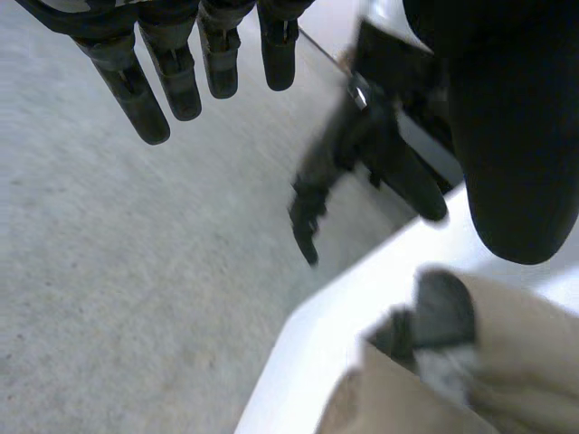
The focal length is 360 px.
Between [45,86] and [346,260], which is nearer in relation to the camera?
[45,86]

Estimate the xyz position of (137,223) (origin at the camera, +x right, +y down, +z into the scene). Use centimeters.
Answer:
(-35.7, 0.9, 82.5)

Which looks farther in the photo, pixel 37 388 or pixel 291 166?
pixel 291 166

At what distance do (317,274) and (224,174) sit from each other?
0.422 m

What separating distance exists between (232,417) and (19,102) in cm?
86.5

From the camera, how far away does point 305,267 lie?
1.082m

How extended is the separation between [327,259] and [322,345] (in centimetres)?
56.2

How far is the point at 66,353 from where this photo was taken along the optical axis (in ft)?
1.959

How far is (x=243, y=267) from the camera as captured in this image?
0.937 metres

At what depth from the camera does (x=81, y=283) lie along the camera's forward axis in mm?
677

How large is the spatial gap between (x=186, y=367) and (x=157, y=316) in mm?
119

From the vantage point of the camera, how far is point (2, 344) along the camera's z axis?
556 millimetres

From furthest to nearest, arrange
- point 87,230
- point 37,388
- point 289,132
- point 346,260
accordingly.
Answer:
1. point 289,132
2. point 346,260
3. point 87,230
4. point 37,388

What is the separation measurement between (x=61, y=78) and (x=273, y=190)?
0.680 m

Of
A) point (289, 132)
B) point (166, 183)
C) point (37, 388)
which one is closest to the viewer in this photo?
point (37, 388)

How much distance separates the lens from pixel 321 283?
107.4 centimetres

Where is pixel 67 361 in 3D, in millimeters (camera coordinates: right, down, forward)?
(-375, 238, 591)

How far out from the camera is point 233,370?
75.3 centimetres

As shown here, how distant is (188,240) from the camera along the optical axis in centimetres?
88.3

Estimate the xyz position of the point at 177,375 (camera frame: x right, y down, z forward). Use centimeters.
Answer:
(-21.7, 30.0, 68.0)

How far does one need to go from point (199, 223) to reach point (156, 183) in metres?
0.152

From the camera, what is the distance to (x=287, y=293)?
0.973m

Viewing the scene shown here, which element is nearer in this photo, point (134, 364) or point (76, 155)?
point (134, 364)
